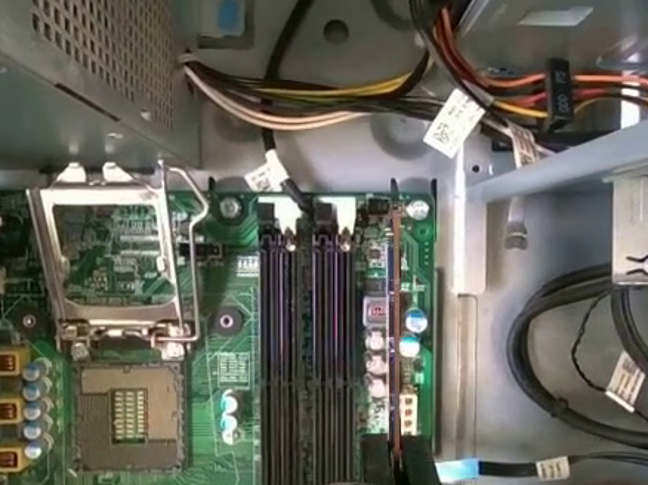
[request] Measure the square processor socket seen at (x=127, y=428) to the motherboard seen at (x=46, y=450), straight line. Round it.
[reply] Looks like 3 centimeters.
[request] the square processor socket seen at (x=127, y=428), width
Round it.
[reply] About 4 centimeters across.
